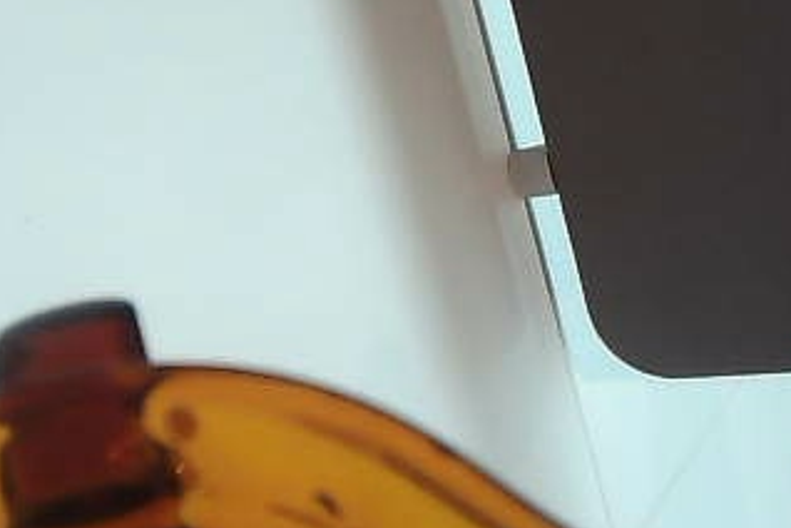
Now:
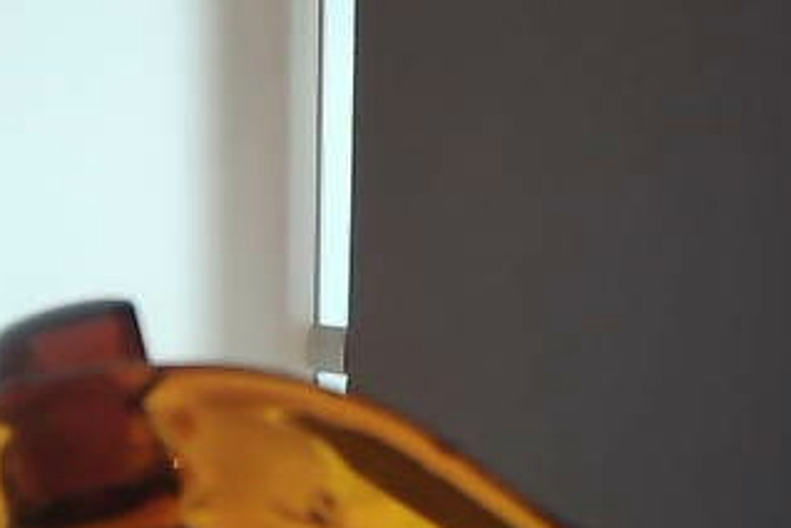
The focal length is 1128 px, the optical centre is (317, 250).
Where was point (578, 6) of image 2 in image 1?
out of view
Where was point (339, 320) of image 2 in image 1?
[537, 140]
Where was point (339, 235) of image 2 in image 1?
[512, 52]
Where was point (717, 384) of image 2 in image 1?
out of view
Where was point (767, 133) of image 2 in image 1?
out of view
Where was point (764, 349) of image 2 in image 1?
out of view
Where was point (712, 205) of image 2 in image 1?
out of view
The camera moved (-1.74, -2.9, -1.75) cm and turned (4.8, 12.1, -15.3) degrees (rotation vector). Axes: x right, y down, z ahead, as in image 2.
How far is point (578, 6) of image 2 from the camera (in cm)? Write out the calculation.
Same point in image 1: out of view, so can't triangulate
Depth by eye ≈ 47.4 cm
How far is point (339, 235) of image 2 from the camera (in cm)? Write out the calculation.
Same point in image 1: (512, 52)
Lens distortion: small
Corrected for the turn = (512, 52) rotated by (-4.8, -12.1, 15.3) degrees = (305, 176)
Parallax in y = 176 - 235 = -59 px
Pixels from centre = 176 - 250 = -74 px
Depth = (focal length · move down - pixels from centre · move ahead) / parallax = (1128 · (-2.9) - (-74) · (-1.75)) / (-59) = (-3271.2 - 129.5) / (-59) = -3400.7 / (-59) = 57.6 cm
